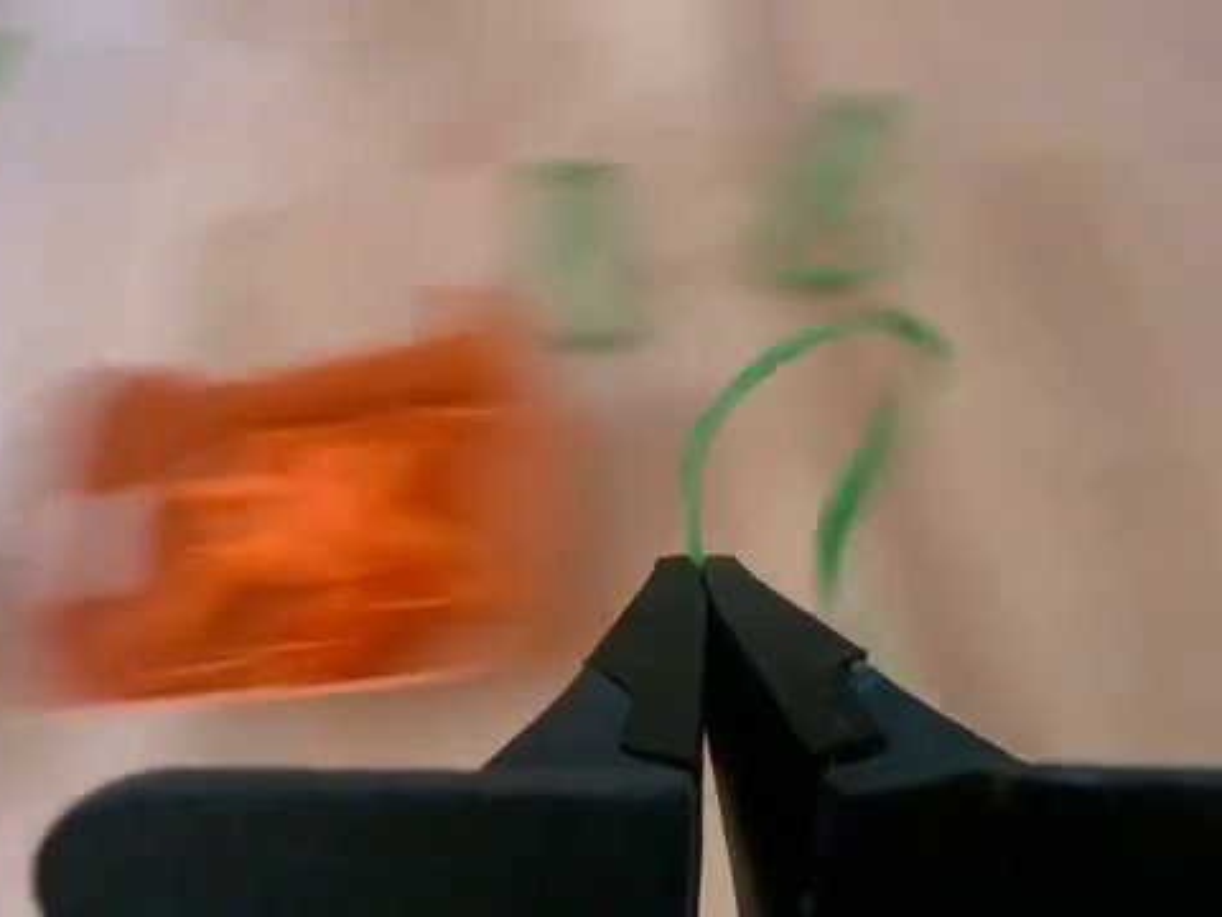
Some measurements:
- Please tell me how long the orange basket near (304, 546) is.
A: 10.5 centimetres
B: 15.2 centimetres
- B: 15.2 centimetres
